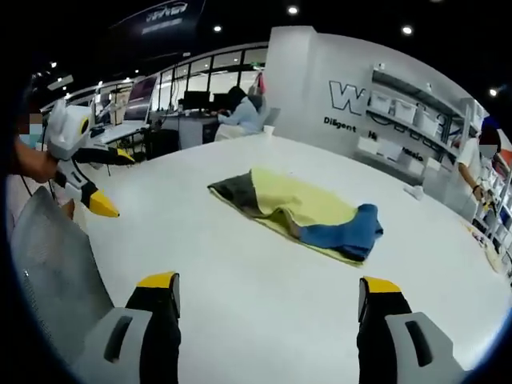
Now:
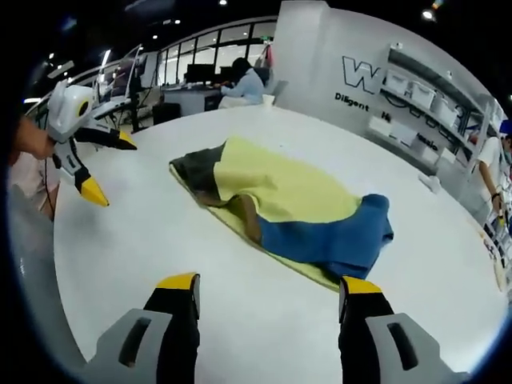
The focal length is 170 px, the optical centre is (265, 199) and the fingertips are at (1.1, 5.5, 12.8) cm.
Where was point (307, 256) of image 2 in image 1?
[329, 244]
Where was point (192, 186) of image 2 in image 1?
[238, 204]
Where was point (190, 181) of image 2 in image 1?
[237, 200]
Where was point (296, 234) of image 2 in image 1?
[320, 231]
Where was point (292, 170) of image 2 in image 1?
[308, 191]
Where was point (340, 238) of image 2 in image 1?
[347, 232]
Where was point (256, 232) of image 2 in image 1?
[296, 233]
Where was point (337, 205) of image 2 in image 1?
[341, 213]
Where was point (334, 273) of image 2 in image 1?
[346, 252]
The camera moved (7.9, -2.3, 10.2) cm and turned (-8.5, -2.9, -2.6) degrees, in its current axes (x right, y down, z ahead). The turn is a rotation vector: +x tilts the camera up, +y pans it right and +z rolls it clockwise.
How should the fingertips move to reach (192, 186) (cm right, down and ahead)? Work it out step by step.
In image 1: (238, 204)
Lens distortion: too large to triangulate
Depth by eye ≈ 25.3 cm
Right of the camera ≈ -11.7 cm
Down from the camera ≈ -2.2 cm
From the fingertips = (right, down, depth) - fingertips = (-11.7, -2.2, 25.3) - (1.1, 5.5, 12.8) = (-12.8, -7.7, 12.5) cm
Between the fingers? no
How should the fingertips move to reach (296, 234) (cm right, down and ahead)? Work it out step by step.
In image 1: (320, 231)
Lens distortion: small
Without the rotation = (320, 231) rotated by (8.5, 2.9, 2.6) degrees = (328, 208)
Shift in x = 328 - 296 = 32 px
Pixels from centre = 328 - 265 = 63 px
Depth = (focal length * move right - pixels from centre * move ahead) / shift = (170 * 7.9 - 63 * 10.2) / 32 = (1343 - 642.6) / 32 = 700.4 / 32 = 21.9 cm
Right of the camera ≈ 4.1 cm
Down from the camera ≈ 4.6 cm
From the fingertips = (right, down, depth) - fingertips = (4.1, 4.6, 21.9) - (1.1, 5.5, 12.8) = (3.0, -0.9, 9.1) cm
Between the fingers? no
